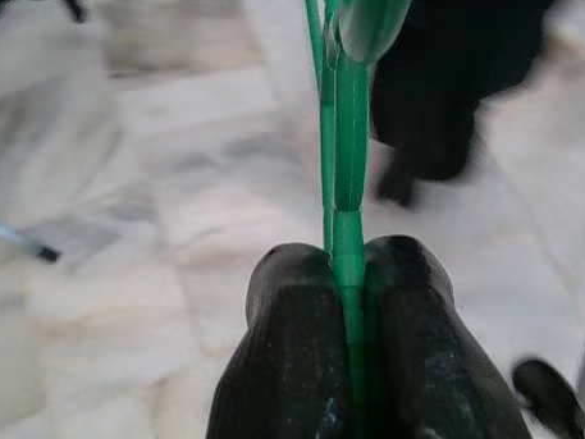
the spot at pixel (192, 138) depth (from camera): 98.7 cm
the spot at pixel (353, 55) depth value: 7.4 cm
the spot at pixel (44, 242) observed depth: 94.3 cm
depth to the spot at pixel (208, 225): 92.4 cm
